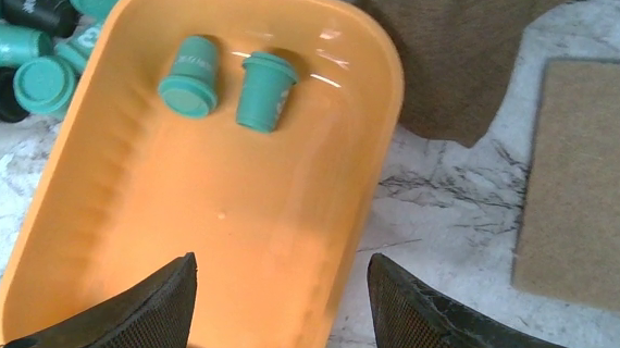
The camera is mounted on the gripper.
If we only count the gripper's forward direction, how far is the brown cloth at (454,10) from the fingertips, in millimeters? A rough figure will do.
133 mm ahead.

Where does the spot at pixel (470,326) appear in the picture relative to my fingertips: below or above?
The spot at pixel (470,326) appears below the fingertips in the picture.

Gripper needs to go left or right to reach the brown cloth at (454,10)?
I'd say right.

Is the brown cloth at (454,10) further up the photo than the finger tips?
Yes.

